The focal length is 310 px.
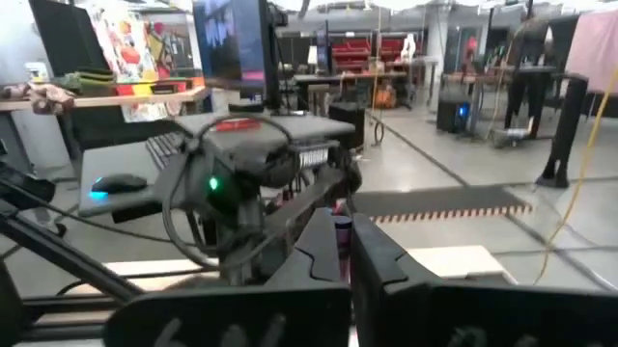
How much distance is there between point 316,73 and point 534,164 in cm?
254.3

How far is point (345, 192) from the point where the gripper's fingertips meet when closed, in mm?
483

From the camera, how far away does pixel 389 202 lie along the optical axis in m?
2.589

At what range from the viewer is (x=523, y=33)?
381.3 centimetres

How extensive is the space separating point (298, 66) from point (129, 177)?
3.102 meters

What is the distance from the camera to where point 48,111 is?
1801 millimetres

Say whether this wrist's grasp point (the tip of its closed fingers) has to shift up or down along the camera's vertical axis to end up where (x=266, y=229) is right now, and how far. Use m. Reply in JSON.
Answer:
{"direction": "down", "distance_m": 0.048}

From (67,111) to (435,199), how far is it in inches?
105.24

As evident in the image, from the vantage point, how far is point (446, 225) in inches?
89.84

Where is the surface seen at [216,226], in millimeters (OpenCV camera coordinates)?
(-110, 60, 362)

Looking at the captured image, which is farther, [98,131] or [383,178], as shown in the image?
[383,178]

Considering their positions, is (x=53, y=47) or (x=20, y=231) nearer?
(x=20, y=231)

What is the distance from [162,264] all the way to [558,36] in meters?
4.841

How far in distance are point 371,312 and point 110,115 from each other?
108.55 inches

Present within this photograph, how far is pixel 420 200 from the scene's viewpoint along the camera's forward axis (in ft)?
8.623

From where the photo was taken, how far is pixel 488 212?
239.7 centimetres

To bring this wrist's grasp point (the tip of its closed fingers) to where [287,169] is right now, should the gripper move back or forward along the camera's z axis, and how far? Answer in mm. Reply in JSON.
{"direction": "forward", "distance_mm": 283}

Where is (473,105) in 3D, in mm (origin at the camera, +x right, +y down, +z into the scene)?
(2200, -942, 4230)

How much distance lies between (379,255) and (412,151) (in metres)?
3.970

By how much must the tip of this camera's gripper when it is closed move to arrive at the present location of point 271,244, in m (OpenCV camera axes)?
(-0.060, 0.068, 0.277)

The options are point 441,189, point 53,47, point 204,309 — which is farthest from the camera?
point 441,189

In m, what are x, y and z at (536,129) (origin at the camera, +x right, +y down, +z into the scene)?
(2.767, -0.556, 3.819)

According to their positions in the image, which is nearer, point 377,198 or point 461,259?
point 461,259

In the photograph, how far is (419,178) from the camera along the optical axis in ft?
9.918

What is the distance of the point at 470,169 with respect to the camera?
3.189m

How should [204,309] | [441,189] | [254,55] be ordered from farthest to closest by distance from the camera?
[441,189]
[254,55]
[204,309]

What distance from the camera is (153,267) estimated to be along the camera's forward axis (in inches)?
22.24
